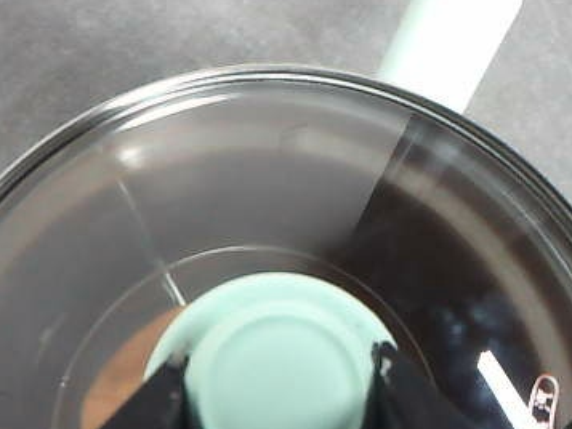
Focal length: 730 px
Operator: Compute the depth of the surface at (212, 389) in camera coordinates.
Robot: about 11.0 centimeters
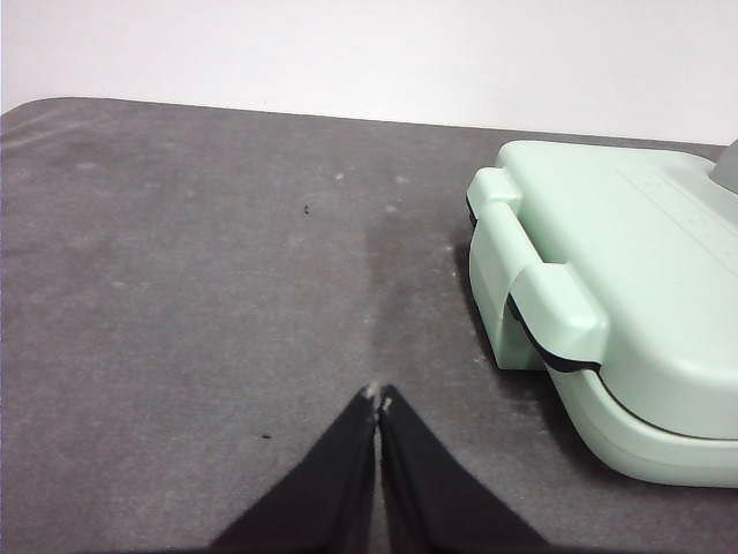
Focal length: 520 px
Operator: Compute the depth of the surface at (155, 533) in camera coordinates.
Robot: about 21.2 centimeters
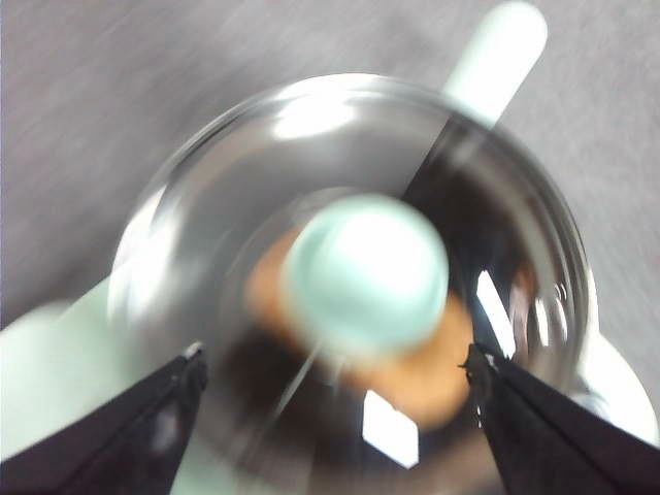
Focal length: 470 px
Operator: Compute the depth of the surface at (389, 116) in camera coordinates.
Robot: about 19.5 centimeters
